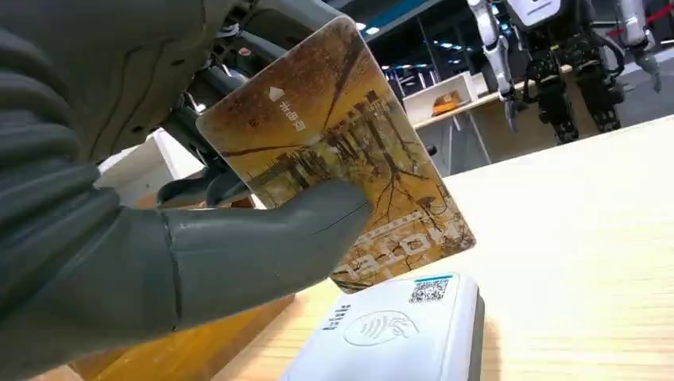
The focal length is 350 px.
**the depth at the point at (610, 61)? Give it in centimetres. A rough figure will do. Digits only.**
156

